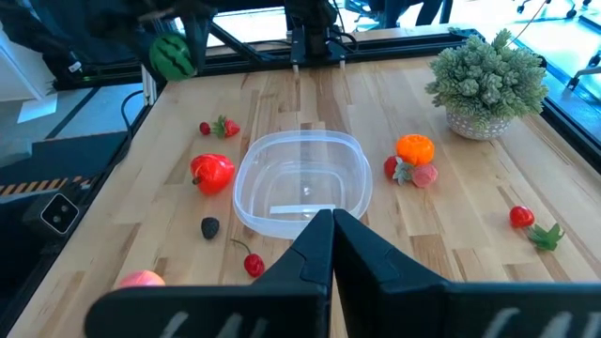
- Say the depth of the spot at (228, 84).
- 0.704 metres.
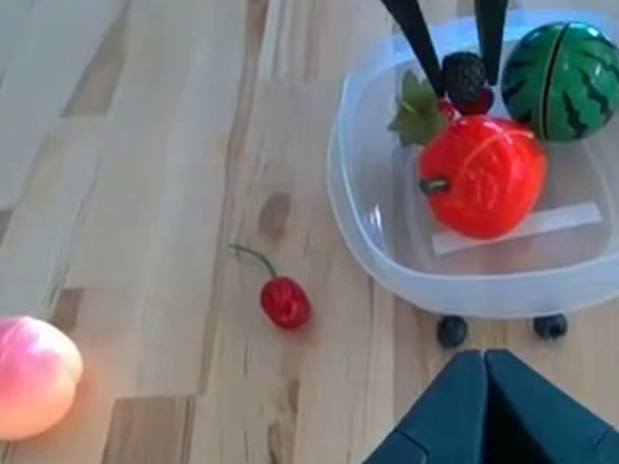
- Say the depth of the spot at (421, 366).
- 0.289 metres.
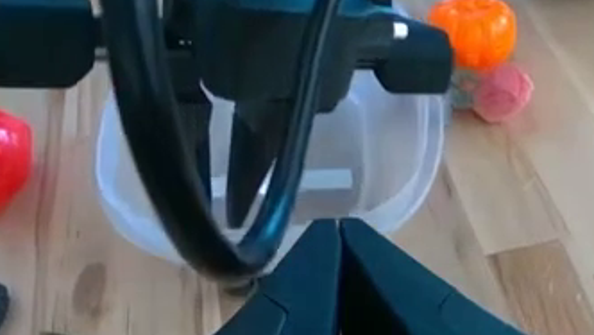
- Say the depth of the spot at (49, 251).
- 0.316 metres.
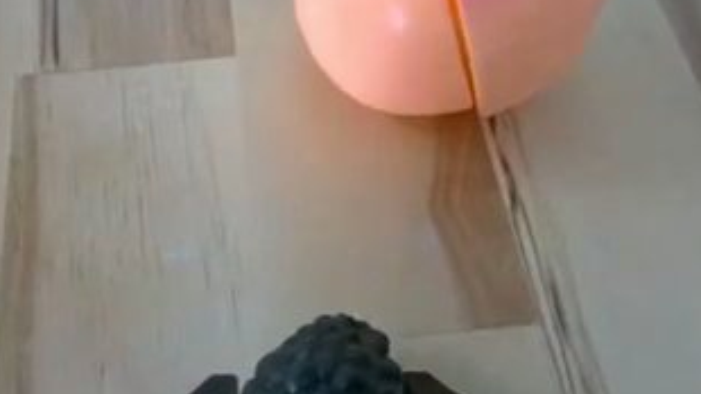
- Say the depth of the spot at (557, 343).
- 0.116 metres.
